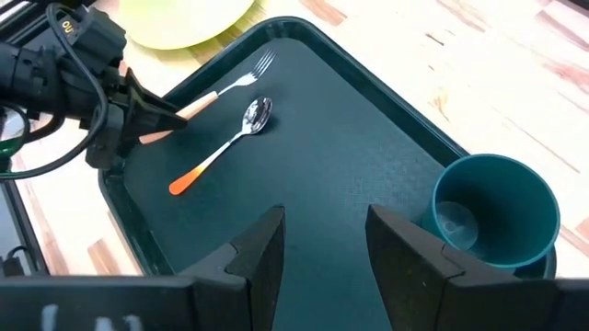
Suppose the image is cut in two down the middle and only the right piece is saved. Is the cup in the saved piece?
Answer:
yes
Is the cup neither left of the centre nor in the exact middle of the photo?
Answer:
yes
